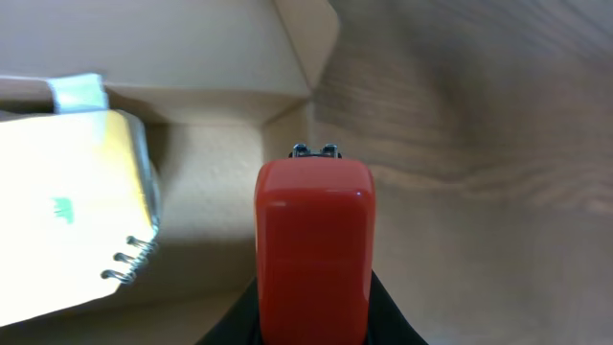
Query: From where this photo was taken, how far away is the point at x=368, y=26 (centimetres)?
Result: ~28.7 cm
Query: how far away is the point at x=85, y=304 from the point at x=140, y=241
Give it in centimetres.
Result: ~11.8 cm
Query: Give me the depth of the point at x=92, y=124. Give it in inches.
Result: ~5.0 in
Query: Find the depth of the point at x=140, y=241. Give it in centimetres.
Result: ~13.8 cm
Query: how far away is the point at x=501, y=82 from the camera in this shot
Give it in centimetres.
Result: ~35.2 cm
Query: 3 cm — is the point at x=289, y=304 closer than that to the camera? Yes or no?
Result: no
